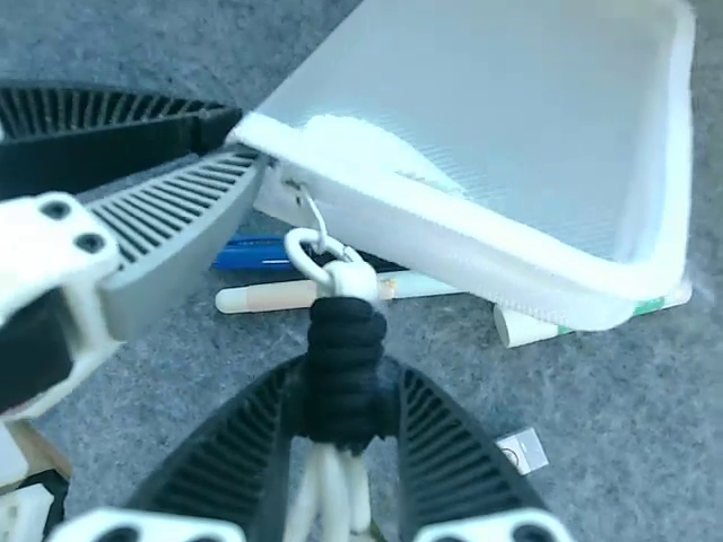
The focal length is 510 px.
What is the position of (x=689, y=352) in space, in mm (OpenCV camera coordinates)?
(141, 37, 229)

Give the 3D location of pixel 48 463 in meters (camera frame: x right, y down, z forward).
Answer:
(-0.140, 0.082, 0.218)

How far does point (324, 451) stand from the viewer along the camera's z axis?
11.7 cm

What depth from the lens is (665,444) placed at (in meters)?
0.221

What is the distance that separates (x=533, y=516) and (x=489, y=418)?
0.496 feet

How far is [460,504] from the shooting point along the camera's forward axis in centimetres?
8.3

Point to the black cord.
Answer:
(345,339)

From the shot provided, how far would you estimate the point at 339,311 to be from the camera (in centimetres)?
11.7

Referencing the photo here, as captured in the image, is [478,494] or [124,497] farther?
[124,497]

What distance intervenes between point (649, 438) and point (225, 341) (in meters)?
0.191

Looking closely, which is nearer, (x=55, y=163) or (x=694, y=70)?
(x=55, y=163)

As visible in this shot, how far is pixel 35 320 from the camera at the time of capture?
0.279ft

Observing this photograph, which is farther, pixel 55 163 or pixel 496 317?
pixel 496 317

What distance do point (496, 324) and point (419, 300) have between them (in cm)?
3.6

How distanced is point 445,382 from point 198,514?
6.28 inches

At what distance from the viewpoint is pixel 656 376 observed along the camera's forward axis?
0.744 feet

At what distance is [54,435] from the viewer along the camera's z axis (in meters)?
0.220

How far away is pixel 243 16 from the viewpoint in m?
0.262
